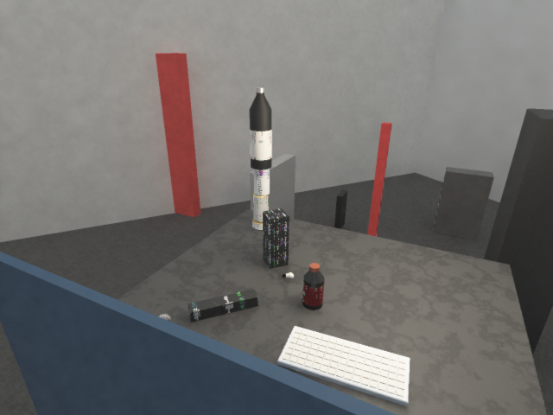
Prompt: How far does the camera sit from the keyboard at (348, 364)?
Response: 0.8 metres

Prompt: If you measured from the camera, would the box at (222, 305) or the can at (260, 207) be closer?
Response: the box

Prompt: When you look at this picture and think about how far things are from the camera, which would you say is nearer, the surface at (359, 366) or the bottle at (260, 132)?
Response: the surface at (359, 366)

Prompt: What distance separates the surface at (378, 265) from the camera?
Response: 1.2 metres

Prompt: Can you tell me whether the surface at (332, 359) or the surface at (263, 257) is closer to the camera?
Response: the surface at (332, 359)

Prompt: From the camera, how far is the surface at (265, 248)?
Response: 1.2 metres

